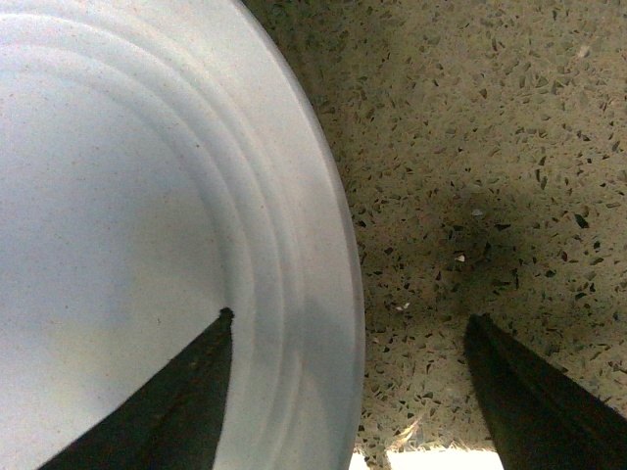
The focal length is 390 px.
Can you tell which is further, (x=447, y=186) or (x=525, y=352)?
(x=447, y=186)

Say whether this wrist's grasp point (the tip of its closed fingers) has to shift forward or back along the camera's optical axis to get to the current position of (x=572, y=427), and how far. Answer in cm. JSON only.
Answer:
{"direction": "back", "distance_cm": 3.6}

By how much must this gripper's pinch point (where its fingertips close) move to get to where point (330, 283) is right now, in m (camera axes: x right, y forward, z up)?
(-0.004, -0.001, 0.011)

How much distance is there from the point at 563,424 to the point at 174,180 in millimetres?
108

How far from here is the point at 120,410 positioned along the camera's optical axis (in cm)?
6.5

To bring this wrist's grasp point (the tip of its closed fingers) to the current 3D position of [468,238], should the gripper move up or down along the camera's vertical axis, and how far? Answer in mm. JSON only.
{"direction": "up", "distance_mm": 23}

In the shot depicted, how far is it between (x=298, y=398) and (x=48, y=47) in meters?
0.130

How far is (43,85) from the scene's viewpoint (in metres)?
0.120

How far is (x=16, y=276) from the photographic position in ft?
0.391

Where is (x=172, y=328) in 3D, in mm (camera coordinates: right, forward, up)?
(-41, 112, -26)

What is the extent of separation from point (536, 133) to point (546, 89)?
0.013 m

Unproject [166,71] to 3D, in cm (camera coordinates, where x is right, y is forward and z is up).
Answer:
(-4.3, 11.2, 4.9)

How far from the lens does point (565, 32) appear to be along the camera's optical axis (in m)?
0.109

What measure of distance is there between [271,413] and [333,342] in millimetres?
28

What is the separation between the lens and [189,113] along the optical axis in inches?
4.42

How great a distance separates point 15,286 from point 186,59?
0.087 m

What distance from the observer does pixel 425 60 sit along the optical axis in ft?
0.369

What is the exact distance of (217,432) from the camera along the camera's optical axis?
8.9 cm

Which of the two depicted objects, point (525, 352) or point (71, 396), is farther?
point (71, 396)

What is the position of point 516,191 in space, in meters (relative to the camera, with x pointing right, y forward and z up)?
(0.056, 0.108, 0.013)

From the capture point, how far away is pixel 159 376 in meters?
0.074

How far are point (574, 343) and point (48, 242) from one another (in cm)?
15.4

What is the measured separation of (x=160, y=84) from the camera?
0.373 feet

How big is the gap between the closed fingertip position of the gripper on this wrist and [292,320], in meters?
0.014
